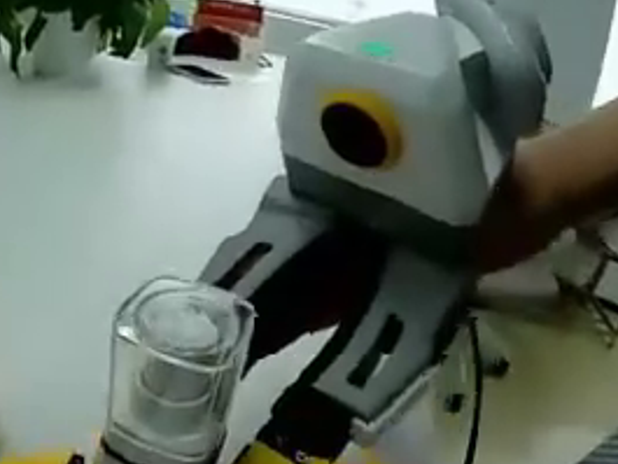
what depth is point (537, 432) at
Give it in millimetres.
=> 1432 mm
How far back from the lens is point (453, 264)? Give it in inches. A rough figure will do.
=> 6 in
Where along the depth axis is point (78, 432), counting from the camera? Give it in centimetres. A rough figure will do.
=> 19 cm
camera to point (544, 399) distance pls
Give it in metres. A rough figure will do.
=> 1.60 m
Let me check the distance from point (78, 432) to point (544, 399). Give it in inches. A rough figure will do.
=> 71 in
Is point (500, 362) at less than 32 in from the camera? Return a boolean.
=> false
